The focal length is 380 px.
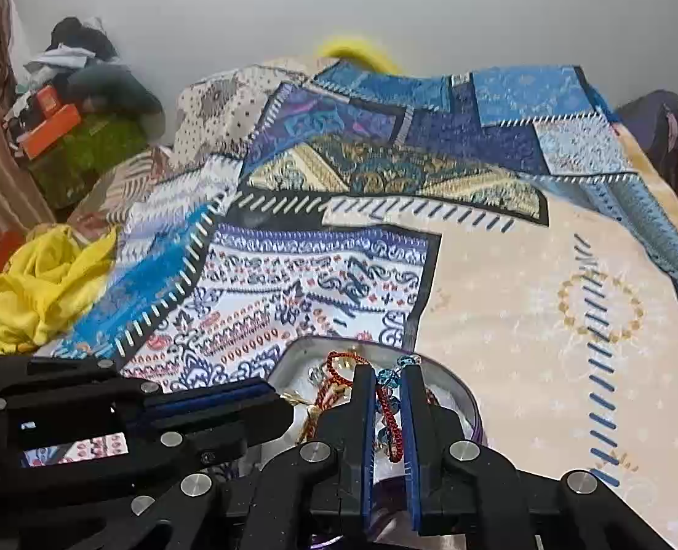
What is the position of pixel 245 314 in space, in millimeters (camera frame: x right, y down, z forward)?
(-58, 24, 230)

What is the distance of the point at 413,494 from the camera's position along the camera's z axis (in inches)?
2.69

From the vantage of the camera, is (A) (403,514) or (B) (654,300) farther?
(B) (654,300)

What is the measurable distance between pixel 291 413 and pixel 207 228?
0.634 ft

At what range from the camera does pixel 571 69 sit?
50.2cm

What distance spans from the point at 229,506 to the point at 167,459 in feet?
0.113

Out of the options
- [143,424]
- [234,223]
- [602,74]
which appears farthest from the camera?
[602,74]

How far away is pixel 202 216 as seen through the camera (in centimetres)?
29.1

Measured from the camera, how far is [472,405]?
133mm

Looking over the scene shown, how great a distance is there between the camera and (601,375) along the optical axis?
14.8 cm

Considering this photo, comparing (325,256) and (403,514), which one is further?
(325,256)

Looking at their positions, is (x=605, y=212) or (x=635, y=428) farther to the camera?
(x=605, y=212)

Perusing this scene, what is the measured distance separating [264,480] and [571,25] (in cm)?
145.4

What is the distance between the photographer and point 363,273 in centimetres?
23.7

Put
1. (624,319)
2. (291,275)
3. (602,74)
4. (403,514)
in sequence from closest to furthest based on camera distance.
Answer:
(403,514) → (624,319) → (291,275) → (602,74)

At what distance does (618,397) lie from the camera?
0.137 meters

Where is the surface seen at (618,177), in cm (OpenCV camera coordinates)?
(33.7, -12.4, 36.1)

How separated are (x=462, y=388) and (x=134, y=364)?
19.6 centimetres

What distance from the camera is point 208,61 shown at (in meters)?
1.322

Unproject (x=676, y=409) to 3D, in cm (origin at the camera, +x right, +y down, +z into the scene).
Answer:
(15.8, 6.4, 11.8)

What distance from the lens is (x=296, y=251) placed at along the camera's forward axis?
0.861 feet

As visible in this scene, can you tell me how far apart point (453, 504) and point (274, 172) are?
288 mm

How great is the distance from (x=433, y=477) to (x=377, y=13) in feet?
4.537
